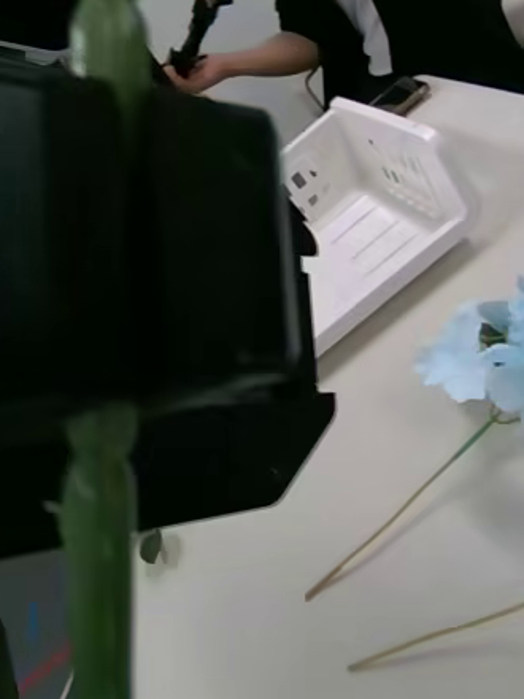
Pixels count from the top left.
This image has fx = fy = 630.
Work out whether the surface at (x=342, y=415) or the surface at (x=497, y=498) is the more distant one. -> surface at (x=342, y=415)
Length of the straight line joining the surface at (x=472, y=57) and the surface at (x=354, y=275)? Give it in centimetres. -> 73.3
From where this photo was taken, how far away is the surface at (x=372, y=363)? Give it in centimetres. -> 62.2
